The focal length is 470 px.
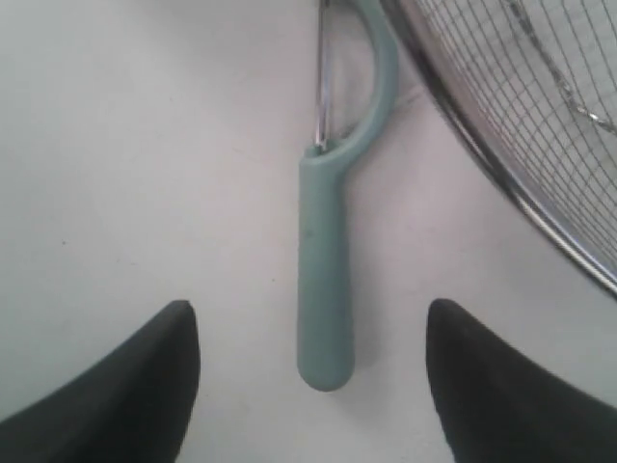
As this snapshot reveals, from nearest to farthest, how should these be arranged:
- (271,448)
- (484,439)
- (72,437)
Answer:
1. (72,437)
2. (484,439)
3. (271,448)

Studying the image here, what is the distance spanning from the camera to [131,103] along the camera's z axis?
17.7 cm

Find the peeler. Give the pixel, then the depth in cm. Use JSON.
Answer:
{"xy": [326, 261], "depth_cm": 18.5}

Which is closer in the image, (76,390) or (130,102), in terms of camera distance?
(76,390)

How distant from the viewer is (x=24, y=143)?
0.182 meters

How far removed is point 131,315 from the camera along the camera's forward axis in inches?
8.16

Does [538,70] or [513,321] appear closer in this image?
[538,70]

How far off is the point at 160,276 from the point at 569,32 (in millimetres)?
180

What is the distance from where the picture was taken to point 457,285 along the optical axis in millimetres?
201

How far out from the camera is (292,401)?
22.2cm

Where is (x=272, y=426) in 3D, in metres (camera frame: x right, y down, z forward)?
(-0.017, 0.103, 0.226)

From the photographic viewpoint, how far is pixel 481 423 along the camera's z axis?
0.284 ft

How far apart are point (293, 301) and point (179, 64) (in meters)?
0.105

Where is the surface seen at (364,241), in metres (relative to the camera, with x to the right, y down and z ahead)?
(0.023, 0.013, 0.195)

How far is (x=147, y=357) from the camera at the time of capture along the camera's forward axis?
0.089 m

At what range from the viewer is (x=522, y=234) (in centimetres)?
19.3

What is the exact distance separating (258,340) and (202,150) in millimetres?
87

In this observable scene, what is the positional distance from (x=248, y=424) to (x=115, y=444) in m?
0.166
